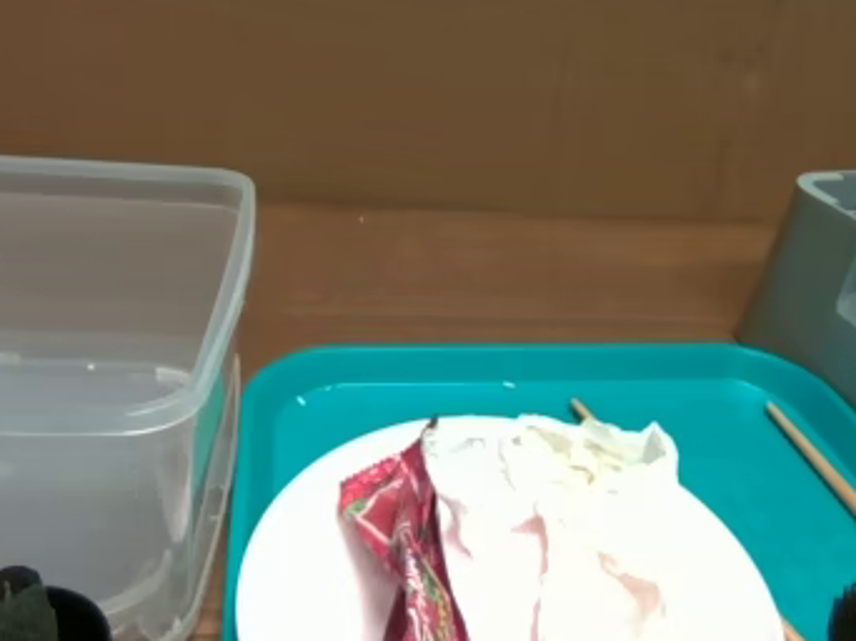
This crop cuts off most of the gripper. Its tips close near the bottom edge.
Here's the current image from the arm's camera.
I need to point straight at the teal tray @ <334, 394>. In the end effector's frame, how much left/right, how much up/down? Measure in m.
0.055 metres to the left, then 0.134 metres down
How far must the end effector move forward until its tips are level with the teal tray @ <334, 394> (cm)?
Approximately 27.4 centimetres
